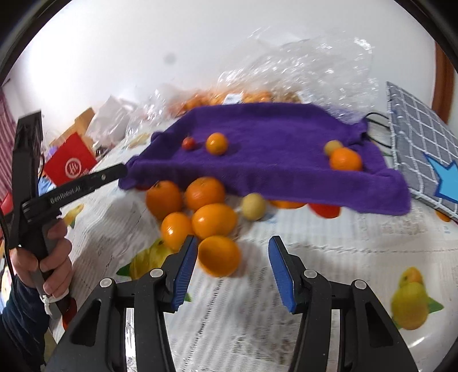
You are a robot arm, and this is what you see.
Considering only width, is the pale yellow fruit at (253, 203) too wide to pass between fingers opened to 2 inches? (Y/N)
N
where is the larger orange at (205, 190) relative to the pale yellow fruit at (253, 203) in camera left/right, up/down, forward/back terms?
left by 1.8 inches, up by 0.5 inches, forward by 0.4 inches
